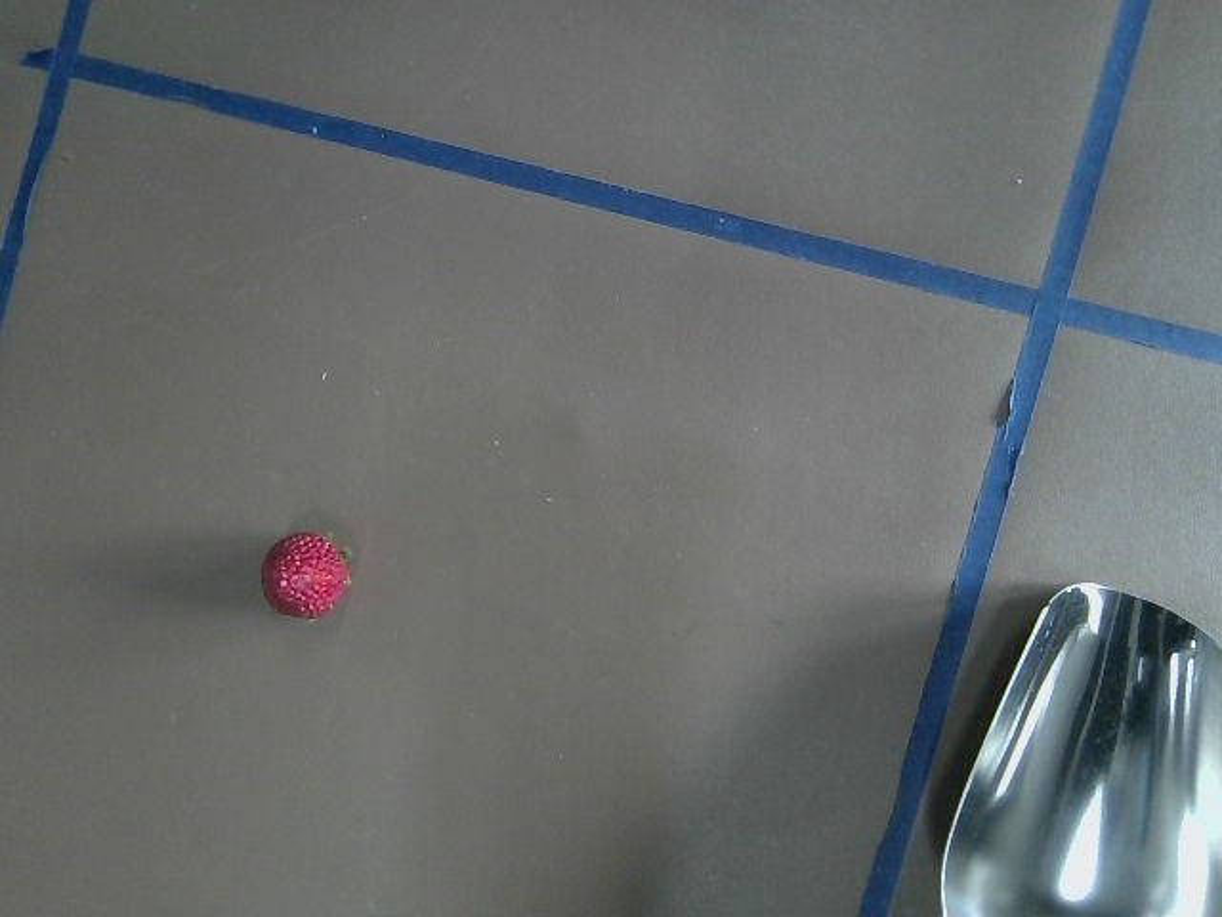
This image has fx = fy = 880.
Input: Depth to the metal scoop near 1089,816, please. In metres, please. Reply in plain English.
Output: In this image, the depth of the metal scoop near 1089,816 is roughly 0.295 m.
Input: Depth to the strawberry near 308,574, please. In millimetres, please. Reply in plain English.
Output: From the viewpoint of this photo, the strawberry near 308,574 is 320 mm away.
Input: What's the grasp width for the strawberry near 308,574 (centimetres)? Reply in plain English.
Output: To grasp the strawberry near 308,574, the gripper must open about 3.1 cm.
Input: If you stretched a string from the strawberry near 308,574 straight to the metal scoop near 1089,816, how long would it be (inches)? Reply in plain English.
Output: Measured point to point, the strawberry near 308,574 and the metal scoop near 1089,816 are 11.1 in apart.
